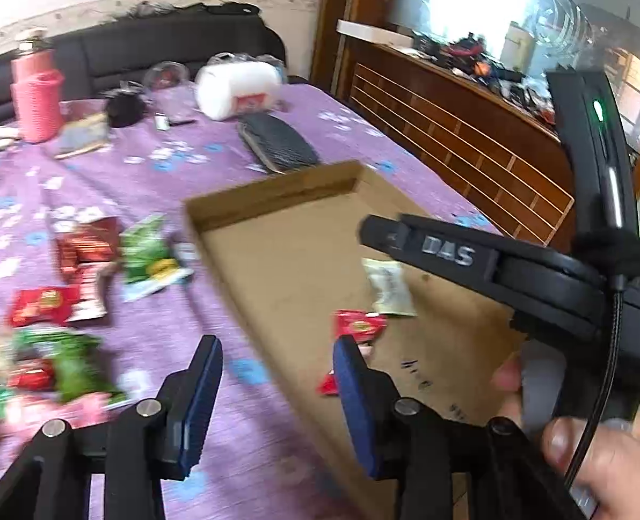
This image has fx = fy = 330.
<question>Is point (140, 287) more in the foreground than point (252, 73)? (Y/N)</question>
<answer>Y</answer>
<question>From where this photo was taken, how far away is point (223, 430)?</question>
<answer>171 mm</answer>
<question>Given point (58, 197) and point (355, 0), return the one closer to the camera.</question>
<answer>Point (58, 197)</answer>
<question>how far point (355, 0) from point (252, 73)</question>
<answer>1093 mm</answer>
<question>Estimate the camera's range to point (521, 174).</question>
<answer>771 mm</answer>
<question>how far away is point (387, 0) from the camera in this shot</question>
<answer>1109 mm</answer>
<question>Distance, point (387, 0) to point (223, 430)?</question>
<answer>1606 mm</answer>
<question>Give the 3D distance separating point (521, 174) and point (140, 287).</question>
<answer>925 mm</answer>
